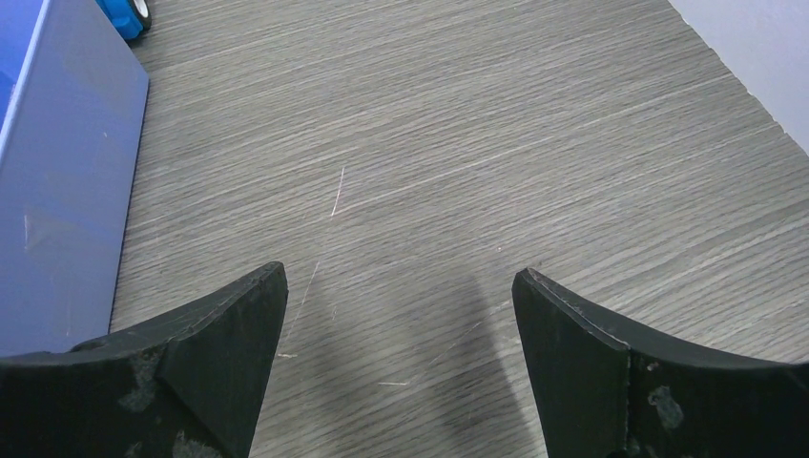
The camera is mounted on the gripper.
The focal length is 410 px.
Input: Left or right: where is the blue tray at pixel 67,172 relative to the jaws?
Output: left
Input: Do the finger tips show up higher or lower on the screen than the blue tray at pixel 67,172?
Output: lower
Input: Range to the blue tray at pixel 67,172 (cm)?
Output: roughly 16.1 cm
